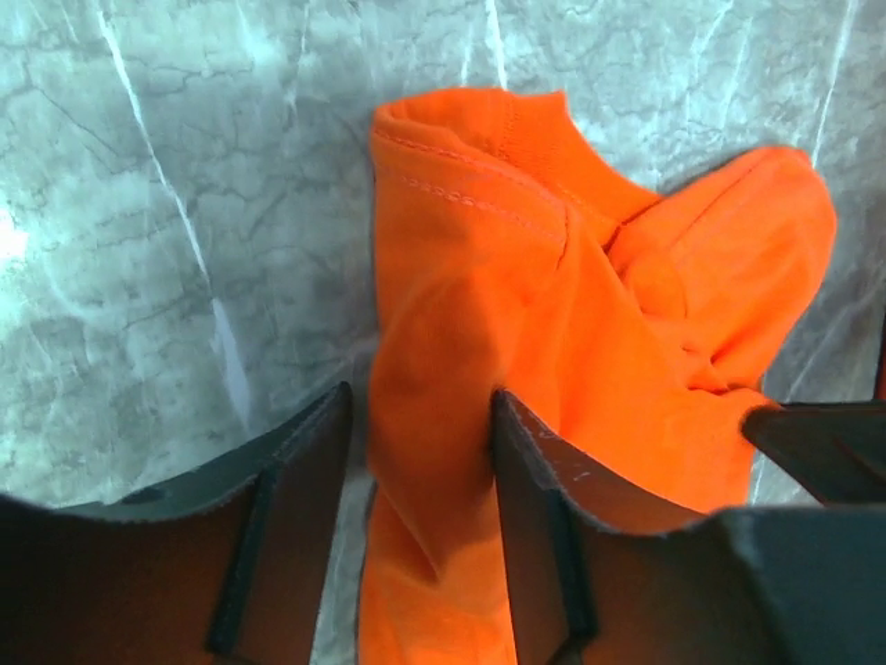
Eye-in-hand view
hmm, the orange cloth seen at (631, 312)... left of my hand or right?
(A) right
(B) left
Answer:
A
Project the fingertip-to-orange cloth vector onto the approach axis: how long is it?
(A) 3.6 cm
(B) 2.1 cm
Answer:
A
